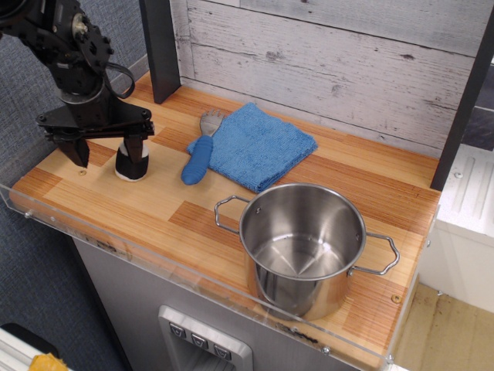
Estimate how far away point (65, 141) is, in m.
0.439
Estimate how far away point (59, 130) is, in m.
0.437
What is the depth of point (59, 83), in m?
0.378
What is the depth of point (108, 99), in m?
0.433
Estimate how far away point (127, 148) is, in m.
0.454
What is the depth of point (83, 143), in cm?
48.3
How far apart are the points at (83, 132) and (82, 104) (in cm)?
6.5
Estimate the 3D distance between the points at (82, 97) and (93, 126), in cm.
4.4
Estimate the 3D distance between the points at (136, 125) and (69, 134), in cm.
6.4
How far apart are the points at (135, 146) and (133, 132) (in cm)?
1.6
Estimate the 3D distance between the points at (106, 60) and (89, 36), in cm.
4.0
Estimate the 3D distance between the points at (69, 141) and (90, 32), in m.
0.127
